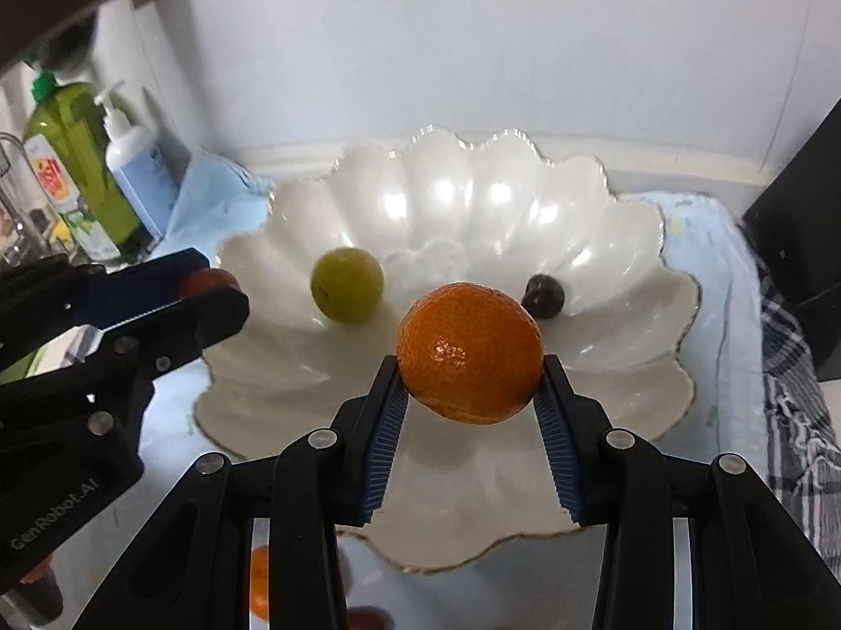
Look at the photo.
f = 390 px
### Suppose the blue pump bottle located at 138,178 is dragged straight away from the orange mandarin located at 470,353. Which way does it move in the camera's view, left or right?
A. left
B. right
A. left

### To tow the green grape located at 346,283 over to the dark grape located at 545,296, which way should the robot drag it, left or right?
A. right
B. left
A. right

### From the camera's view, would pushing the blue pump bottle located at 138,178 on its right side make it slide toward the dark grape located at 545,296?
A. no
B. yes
A. no

